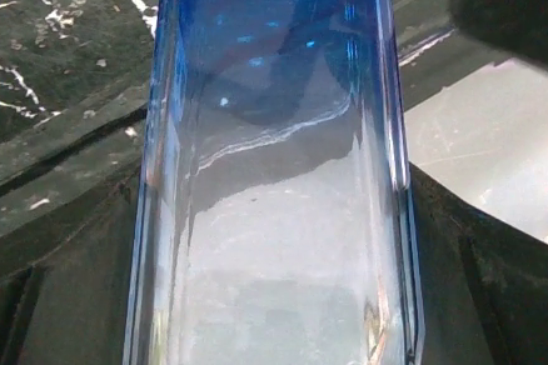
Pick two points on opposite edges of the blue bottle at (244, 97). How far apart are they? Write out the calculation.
Physical size: about 5.7 cm
Opposite edges: (150, 97), (398, 97)
Size in pixels = 398 - 150 = 248 px
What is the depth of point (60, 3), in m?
0.286
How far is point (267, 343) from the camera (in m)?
0.104
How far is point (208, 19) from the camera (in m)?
0.130
